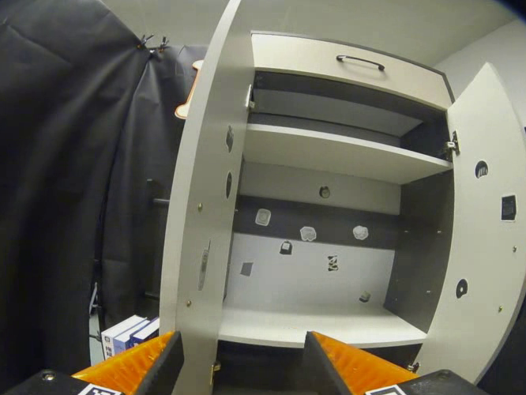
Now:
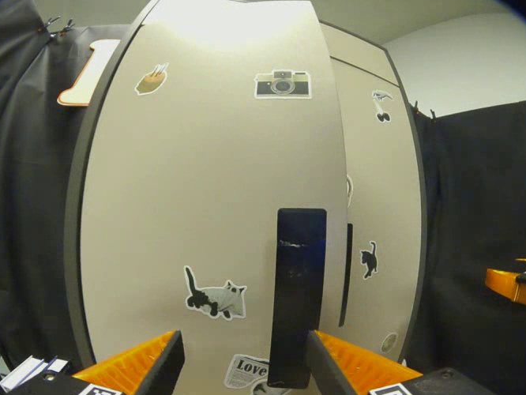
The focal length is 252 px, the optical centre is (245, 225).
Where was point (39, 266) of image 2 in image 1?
[155, 243]
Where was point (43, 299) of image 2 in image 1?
[153, 269]
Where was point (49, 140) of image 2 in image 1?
[169, 145]
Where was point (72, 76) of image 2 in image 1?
[183, 92]
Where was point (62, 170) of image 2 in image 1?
hidden
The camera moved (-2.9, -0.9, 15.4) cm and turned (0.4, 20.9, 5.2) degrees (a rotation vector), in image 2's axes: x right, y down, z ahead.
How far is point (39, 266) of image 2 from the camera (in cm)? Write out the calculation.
Match in image 1: (155, 243)
Lens distortion: too large to triangulate
Depth ≈ 46.2 cm
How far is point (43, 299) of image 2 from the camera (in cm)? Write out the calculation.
Match in image 1: (153, 269)
Lens distortion: too large to triangulate
Depth ≈ 46.3 cm
